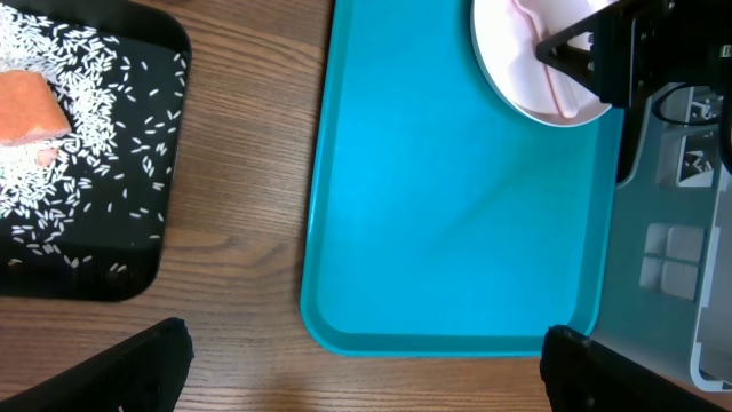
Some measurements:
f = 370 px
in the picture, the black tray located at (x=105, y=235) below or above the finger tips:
above
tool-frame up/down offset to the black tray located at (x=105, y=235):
0.060 meters down
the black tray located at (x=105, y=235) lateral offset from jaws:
0.185 meters to the left
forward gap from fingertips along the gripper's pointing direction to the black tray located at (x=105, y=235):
0.154 meters
